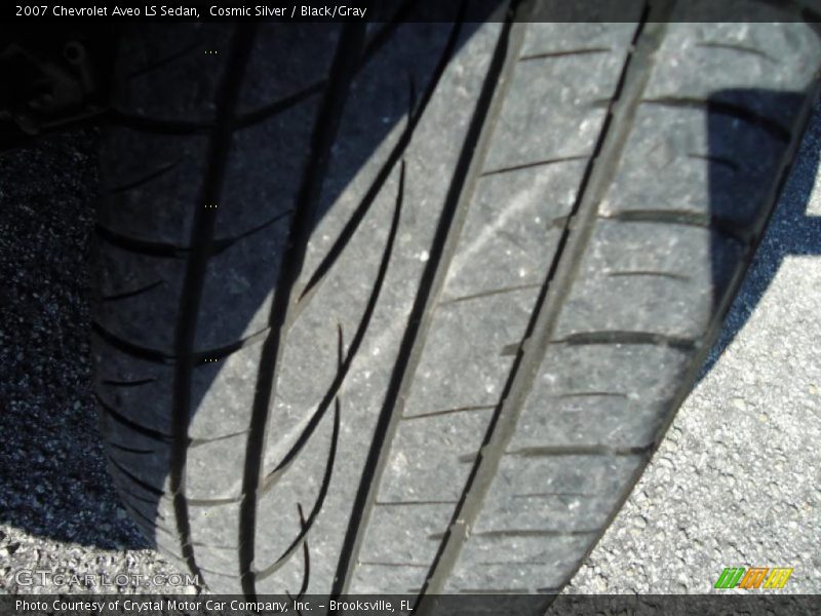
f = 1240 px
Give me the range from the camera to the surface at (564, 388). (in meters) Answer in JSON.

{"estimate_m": 0.296}

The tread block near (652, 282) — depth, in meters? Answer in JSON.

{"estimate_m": 0.289}

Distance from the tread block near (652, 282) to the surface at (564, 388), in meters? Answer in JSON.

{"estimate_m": 0.033}

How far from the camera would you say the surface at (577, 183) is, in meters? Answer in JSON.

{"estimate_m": 0.280}

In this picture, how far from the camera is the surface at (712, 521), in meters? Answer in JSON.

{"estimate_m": 0.394}

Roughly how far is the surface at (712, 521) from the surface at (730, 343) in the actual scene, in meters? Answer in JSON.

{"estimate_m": 0.067}

